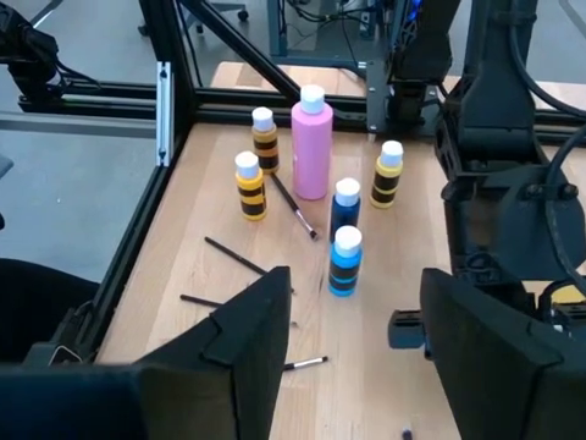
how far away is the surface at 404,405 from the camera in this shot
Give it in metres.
About 0.392 m from the camera.

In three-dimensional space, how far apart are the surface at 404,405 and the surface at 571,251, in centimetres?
I get 23.4 cm.

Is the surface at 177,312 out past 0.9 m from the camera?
No

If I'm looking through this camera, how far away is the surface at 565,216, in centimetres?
About 24.4 cm from the camera.

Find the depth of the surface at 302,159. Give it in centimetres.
Roughly 50.7 cm from the viewpoint.

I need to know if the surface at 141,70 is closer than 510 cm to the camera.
Yes

